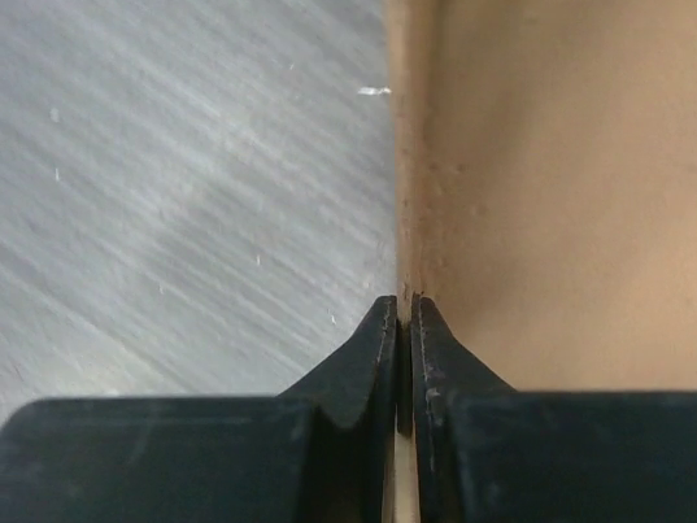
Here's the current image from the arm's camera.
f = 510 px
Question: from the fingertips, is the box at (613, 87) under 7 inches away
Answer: Yep

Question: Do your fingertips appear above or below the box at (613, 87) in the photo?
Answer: Below

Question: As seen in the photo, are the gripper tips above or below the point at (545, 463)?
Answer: Above

